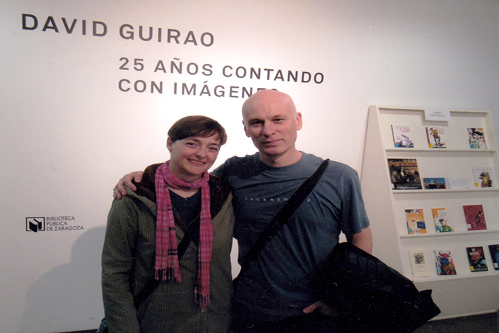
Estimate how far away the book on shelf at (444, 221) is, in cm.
259.8
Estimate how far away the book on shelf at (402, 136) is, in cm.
261.7
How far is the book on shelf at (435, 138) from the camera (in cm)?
265.6
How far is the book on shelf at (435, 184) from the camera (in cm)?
261.9
